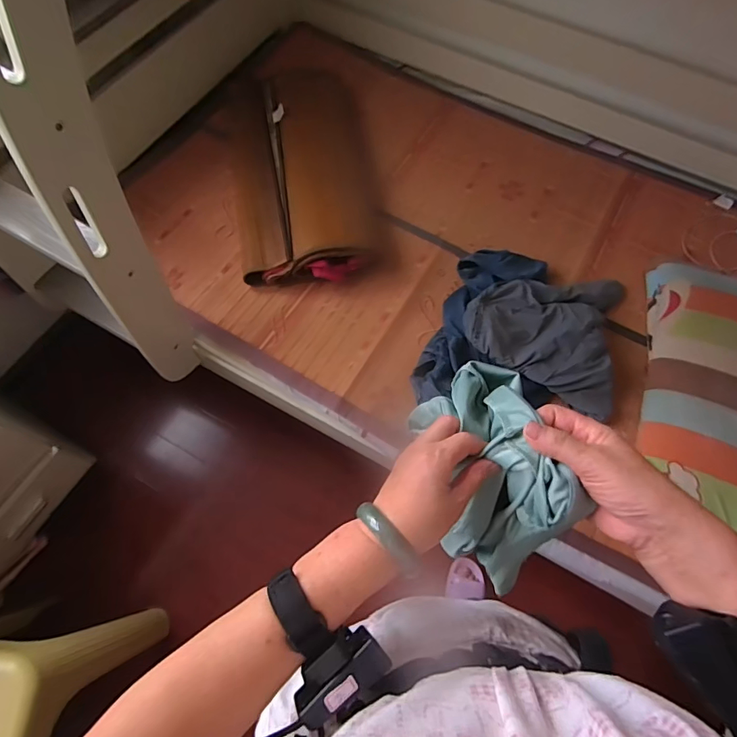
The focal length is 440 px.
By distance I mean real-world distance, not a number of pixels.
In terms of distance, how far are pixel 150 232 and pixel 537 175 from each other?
1186 mm

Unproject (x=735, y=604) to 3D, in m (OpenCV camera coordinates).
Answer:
(0.236, 0.151, 0.282)

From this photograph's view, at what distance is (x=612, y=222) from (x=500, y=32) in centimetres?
74.1

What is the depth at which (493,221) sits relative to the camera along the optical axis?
1.311m

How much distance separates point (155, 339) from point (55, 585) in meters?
0.830

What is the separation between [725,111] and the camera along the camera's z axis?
50.85 inches

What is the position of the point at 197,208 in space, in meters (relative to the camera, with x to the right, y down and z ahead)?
(-0.506, -0.474, 1.302)

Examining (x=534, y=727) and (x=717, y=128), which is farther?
(x=717, y=128)

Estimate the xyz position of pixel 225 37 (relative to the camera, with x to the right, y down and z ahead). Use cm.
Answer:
(-47.2, -109.2, 145.0)

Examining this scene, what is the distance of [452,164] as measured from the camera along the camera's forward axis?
1.409 m

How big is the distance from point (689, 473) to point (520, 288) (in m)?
0.545

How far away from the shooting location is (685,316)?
42.46 inches

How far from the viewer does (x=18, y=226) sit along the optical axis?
3.269 ft

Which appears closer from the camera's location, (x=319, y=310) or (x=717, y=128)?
(x=319, y=310)

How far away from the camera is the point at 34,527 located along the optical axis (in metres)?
1.186

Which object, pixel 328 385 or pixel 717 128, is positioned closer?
pixel 328 385

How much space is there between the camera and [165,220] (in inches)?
49.95

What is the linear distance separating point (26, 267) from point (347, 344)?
2.658 feet

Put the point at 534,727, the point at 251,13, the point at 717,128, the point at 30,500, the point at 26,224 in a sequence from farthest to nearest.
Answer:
1. the point at 251,13
2. the point at 717,128
3. the point at 30,500
4. the point at 26,224
5. the point at 534,727

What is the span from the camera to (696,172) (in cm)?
138.3

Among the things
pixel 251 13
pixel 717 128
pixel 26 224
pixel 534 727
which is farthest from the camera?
pixel 251 13

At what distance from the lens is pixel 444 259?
1.253 meters

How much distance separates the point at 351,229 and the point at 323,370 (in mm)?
375
